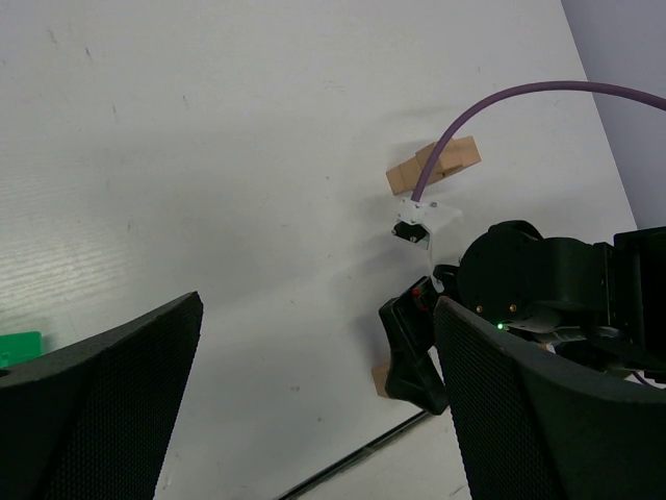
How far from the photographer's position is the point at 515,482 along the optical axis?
0.082 metres

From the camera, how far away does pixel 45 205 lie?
32.4 centimetres

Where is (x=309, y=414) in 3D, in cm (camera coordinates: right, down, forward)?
(-2.1, 15.7, 39.6)

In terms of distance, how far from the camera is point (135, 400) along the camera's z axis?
0.101 meters

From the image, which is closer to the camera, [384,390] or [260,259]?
[260,259]

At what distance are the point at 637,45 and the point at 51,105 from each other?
87.5cm

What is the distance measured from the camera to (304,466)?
0.386 metres

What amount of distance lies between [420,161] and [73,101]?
1.081 feet

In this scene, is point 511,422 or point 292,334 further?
point 292,334

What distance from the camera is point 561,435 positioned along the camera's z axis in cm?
6.6

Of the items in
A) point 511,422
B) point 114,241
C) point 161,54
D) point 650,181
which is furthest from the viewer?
point 650,181

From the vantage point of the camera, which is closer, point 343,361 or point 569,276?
point 569,276

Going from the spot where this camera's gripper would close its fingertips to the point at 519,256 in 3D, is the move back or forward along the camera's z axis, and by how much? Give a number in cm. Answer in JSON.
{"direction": "forward", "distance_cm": 8.2}

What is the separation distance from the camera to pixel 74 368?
80 mm

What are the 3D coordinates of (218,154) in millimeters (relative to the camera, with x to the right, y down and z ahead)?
(-111, -96, 397)

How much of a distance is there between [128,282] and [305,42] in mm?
327

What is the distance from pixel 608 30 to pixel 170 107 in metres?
0.779

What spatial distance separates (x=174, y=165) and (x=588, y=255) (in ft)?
1.104

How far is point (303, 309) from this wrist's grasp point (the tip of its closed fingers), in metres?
0.266

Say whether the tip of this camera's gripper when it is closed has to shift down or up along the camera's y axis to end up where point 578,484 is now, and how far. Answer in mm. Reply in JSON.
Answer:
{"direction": "down", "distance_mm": 20}

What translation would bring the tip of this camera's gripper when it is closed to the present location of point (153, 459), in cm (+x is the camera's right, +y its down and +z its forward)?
(-4.3, 3.9, -3.8)

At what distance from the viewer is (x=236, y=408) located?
0.366 m

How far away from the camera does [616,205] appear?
2.338 ft

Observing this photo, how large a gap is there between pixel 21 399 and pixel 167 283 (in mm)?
307

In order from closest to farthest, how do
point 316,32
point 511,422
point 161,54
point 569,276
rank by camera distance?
point 511,422, point 569,276, point 161,54, point 316,32

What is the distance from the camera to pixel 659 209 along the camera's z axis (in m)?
0.733

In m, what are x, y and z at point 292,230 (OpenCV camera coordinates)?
(-0.040, -0.023, 0.421)
